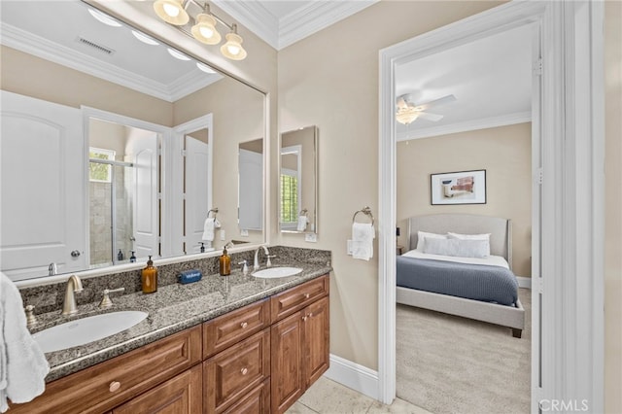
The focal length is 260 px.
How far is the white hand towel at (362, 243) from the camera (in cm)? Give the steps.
Edges: (363, 222), (361, 259)
Actual span: about 26.4 cm
Span in the image = sqrt((363 - 361)^2 + (259 - 222)^2) = 37 px
Distance from the camera = focal length * actual span / span in the image = 260 * 26.4 / 37 = 185.5 cm
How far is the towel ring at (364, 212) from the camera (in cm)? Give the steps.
Edges: (351, 219), (374, 219)
Actual span: about 16.4 cm
Span in the image = 374 - 351 = 23 px
Distance from the camera = focal length * actual span / span in the image = 260 * 16.4 / 23 = 185.4 cm
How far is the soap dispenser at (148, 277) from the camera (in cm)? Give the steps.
Edges: (149, 255), (149, 293)
Actual span: about 20.9 cm
Span in the image = 293 - 255 = 38 px
Distance from the camera = focal length * actual span / span in the image = 260 * 20.9 / 38 = 143.0 cm
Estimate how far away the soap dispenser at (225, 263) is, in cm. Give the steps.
Edges: (225, 246), (225, 276)
Actual span: about 21.3 cm
Span in the image = 276 - 246 = 30 px
Distance from the camera = focal length * actual span / span in the image = 260 * 21.3 / 30 = 184.6 cm
